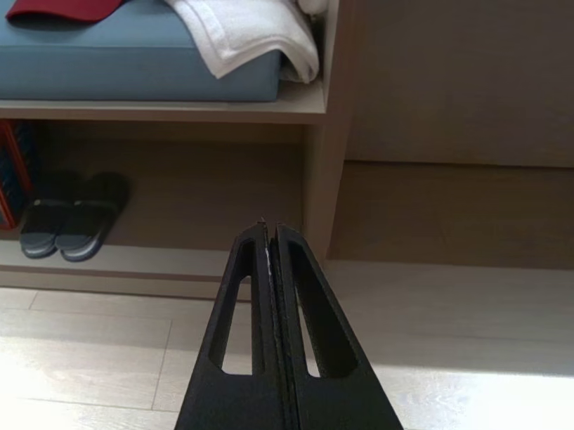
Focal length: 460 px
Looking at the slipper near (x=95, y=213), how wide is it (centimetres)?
about 9.9 cm

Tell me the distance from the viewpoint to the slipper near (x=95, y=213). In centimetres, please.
about 101.3 cm

